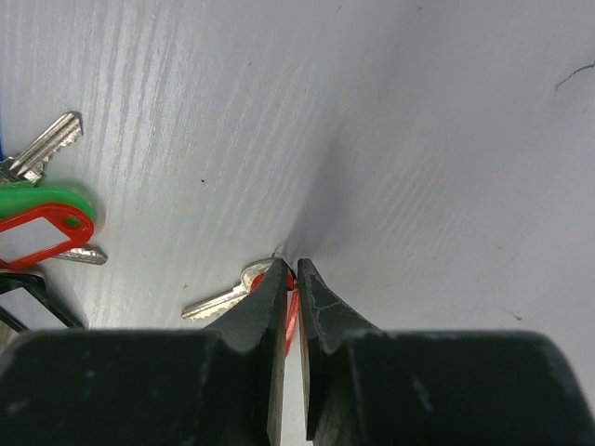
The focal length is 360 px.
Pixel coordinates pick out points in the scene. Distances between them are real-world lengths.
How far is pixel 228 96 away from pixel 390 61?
5.6 cm

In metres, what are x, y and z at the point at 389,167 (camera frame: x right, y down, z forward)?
(0.035, -0.022, 0.138)

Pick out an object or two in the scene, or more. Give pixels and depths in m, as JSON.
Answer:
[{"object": "red-tagged key", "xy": [218, 300], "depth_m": 0.161}]

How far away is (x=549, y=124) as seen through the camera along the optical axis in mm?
134

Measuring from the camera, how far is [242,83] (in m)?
0.123

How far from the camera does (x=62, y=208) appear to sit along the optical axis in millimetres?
130

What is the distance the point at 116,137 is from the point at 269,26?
65mm

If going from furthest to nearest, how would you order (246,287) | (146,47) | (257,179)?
1. (246,287)
2. (257,179)
3. (146,47)

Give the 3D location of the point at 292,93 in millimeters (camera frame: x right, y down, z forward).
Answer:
(-2, -45, 125)

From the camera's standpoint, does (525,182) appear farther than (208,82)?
Yes

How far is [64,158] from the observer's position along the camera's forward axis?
13.1 centimetres

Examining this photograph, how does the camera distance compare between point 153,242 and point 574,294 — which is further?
point 574,294

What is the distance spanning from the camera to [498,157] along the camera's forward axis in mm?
138

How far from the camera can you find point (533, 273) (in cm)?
16.3

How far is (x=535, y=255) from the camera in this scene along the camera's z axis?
0.159 m

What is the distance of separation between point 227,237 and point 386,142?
0.072 m

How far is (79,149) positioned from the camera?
0.130 metres

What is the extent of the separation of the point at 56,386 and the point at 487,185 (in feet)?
0.495
